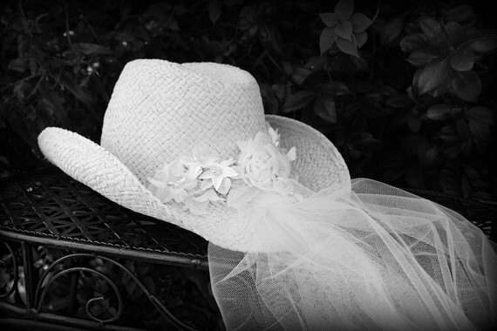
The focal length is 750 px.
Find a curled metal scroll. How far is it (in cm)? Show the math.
Pixel: (89, 300)
Opposite edges: (40, 280), (121, 303)
Size in the image = √((121 - 40)² + (303 - 280)²) = 84 px
Real size ≈ 9.0 cm
Distance = focal length · real size / size in the image = 750 · 9.0 / 84 = 80.4 cm
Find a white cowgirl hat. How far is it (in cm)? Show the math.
Pixel: (174, 130)
Opposite edges: (38, 138), (337, 151)
Size in the image = √((337 - 38)² + (151 - 138)²) = 299 px
Real size ≈ 32.9 cm
Distance = focal length · real size / size in the image = 750 · 32.9 / 299 = 82.5 cm
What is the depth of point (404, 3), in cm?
103.3
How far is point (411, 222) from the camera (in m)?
0.790
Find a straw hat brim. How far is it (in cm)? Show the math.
Pixel: (219, 219)
Opposite edges: (46, 157), (347, 178)
Size in the image = √((347 - 46)² + (178 - 157)²) = 302 px
Real size ≈ 32.0 cm
Distance = focal length · real size / size in the image = 750 · 32.0 / 302 = 79.5 cm
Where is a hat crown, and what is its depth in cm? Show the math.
Pixel: (179, 112)
Opposite edges: (102, 128), (261, 98)
Size in the image = √((261 - 102)² + (128 - 98)²) = 162 px
Real size ≈ 17.8 cm
Distance = focal length · real size / size in the image = 750 · 17.8 / 162 = 82.4 cm
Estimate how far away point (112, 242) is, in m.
0.788
